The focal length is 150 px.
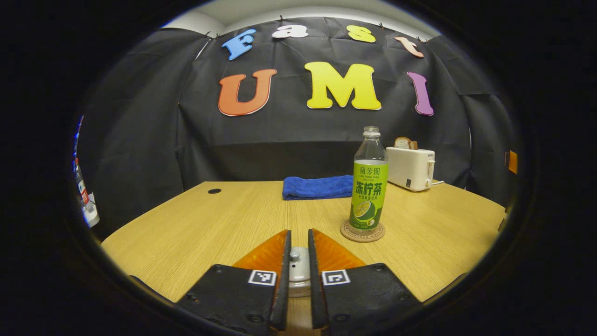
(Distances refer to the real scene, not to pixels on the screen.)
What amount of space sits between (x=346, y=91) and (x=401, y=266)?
671 millimetres

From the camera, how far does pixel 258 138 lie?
58.2cm

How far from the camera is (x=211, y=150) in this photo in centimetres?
60.2

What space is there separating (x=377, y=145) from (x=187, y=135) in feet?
2.628

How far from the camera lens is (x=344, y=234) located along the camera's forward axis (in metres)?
0.229

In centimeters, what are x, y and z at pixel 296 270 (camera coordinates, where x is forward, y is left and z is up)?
(7.8, 0.2, -7.2)

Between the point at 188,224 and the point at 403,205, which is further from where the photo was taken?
the point at 403,205

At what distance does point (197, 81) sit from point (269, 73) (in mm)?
427

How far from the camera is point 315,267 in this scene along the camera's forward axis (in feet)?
0.242

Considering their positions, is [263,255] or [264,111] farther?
[264,111]

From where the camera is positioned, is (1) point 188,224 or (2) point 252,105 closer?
(1) point 188,224

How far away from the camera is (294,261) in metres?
0.088

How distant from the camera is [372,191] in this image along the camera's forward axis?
7.88 inches

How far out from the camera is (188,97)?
530 millimetres

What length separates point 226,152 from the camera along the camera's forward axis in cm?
60.0

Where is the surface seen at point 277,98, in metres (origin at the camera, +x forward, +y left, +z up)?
(0.560, 0.094, 0.360)

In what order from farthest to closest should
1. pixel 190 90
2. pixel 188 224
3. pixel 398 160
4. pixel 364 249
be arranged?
pixel 190 90 > pixel 398 160 > pixel 188 224 > pixel 364 249

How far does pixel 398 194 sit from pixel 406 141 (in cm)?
22.2

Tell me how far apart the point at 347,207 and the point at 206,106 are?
779 millimetres

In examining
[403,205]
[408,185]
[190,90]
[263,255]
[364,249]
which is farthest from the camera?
[190,90]

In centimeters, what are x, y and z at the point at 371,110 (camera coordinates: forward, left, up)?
(52.7, -30.7, 29.9)

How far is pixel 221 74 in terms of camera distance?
1.826 feet

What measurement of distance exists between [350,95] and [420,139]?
1.343 ft
